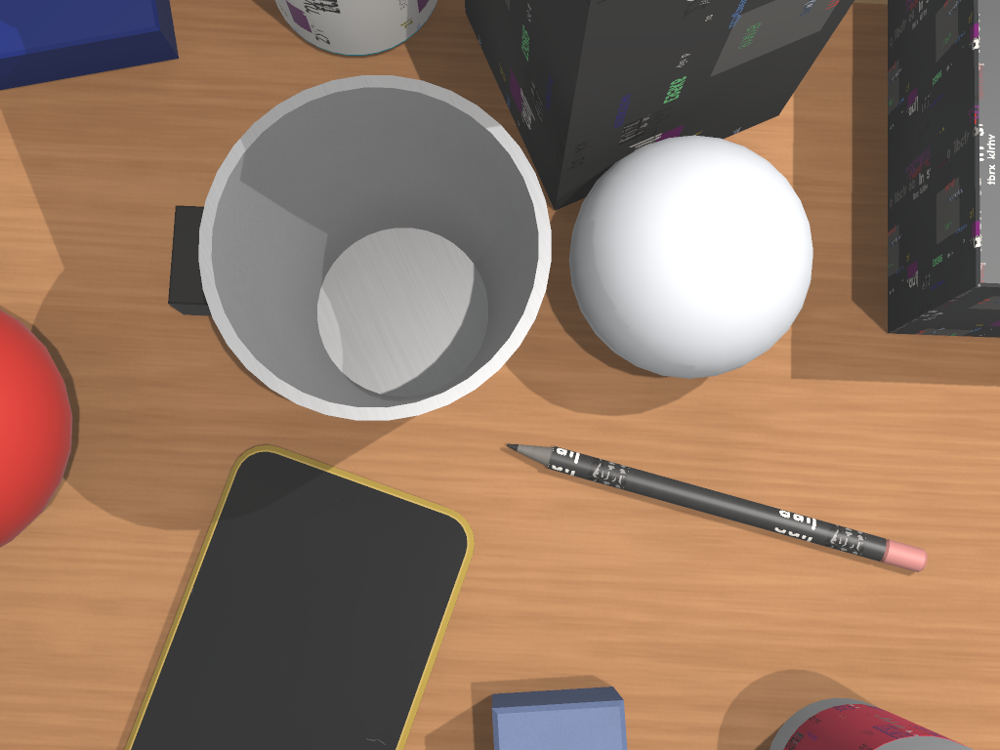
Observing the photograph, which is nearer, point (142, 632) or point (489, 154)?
point (489, 154)

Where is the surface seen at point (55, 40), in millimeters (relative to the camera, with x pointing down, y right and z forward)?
(-97, -129, 378)

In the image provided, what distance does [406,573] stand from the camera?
375 mm

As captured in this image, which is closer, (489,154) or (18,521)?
(489,154)

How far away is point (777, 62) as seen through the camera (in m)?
0.339

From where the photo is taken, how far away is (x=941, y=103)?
0.350 metres

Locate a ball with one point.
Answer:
(690,257)

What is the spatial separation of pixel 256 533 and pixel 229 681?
1.67 inches

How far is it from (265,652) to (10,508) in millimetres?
82

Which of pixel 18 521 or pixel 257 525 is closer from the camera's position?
pixel 18 521

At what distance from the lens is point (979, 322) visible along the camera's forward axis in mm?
368

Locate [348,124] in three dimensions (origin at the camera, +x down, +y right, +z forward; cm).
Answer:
(-6.2, -3.8, 32.2)

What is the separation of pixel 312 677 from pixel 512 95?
0.584 feet

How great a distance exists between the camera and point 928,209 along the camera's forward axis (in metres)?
0.358

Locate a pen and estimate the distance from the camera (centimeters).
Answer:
(727,506), 37.9 centimeters

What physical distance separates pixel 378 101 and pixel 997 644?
0.237 metres

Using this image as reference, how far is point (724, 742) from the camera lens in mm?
377

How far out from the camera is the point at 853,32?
1.326 feet

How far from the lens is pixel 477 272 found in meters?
0.390
